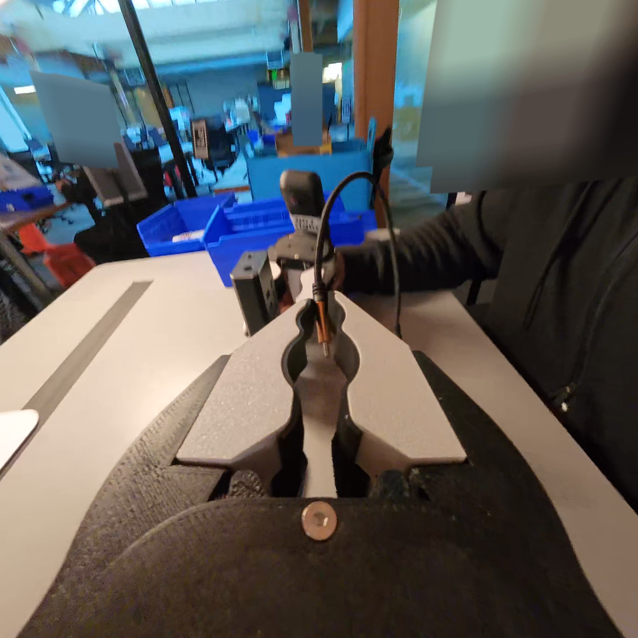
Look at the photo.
**Question:** how far away is the darker strip located at column 89, row 348 from the camera in this shot
A. 1.356 m
B. 0.781 m
C. 0.450 m
**Answer:** C.

**Question:** For this image, is the camera closer to the grey table located at column 133, row 355 or not, when compared with the spot at pixel column 350, row 209?
A. Yes
B. No
**Answer:** A.

**Question:** At what distance from the camera does the spot at pixel column 91, row 452 appear?
A. 0.302 m
B. 1.363 m
C. 0.641 m
D. 0.142 m
**Answer:** A.

**Question:** Can you tell how much farther the camera is from the spot at pixel column 0, row 340 than from the spot at pixel column 434, row 618?
A. 1.270 m
B. 1.988 m
**Answer:** B.

**Question:** Give me the range from the camera to the spot at pixel column 397, row 159.
A. 8.940 m
B. 2.573 m
C. 4.796 m
D. 16.663 m
**Answer:** C.

